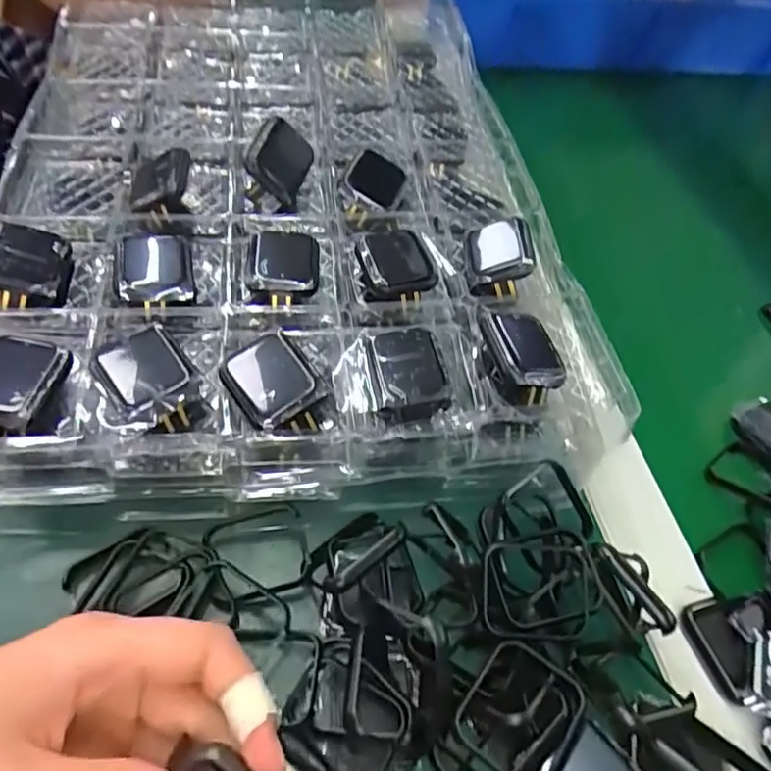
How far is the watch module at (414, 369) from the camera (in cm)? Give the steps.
Edge pixels: (400, 329), (417, 420)
Real size ≈ 4.2 cm
Apparent size = √((417 - 400)² + (420 - 329)²) = 93 px
Focal length ≈ 620 px
Distance = focal length · real size / apparent size = 620 · 4.2 / 93 = 28.0 cm
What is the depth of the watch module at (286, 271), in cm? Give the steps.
Edge pixels: (246, 267), (319, 267)
Real size ≈ 3.8 cm
Apparent size = 319 - 246 = 73 px
Distance = focal length · real size / apparent size = 620 · 3.8 / 73 = 32.3 cm
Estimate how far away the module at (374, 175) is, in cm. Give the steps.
Edge pixels: (349, 165), (399, 195)
Real size ≈ 3.4 cm
Apparent size = √((399 - 349)² + (195 - 165)²) = 58 px
Distance = focal length · real size / apparent size = 620 · 3.4 / 58 = 36.3 cm
